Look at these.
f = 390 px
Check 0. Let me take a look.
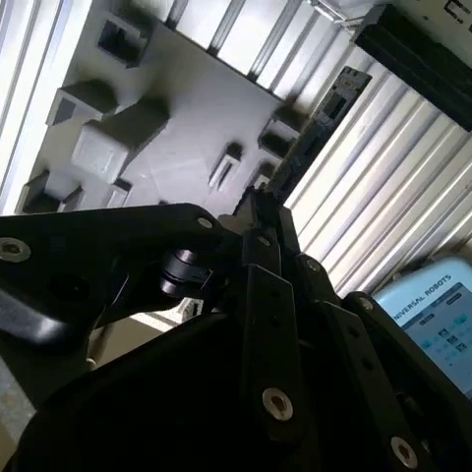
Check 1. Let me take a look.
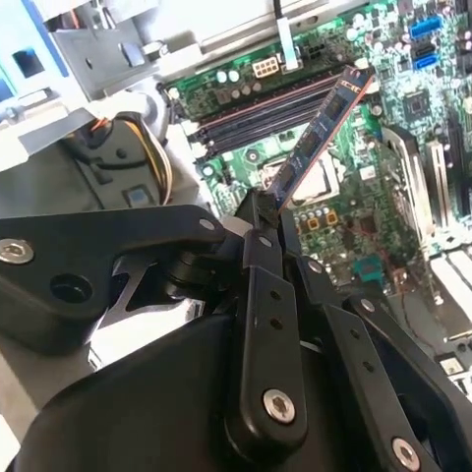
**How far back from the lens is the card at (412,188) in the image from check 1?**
Approximately 0.292 metres.

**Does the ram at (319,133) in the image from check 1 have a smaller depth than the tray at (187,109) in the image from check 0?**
Yes.

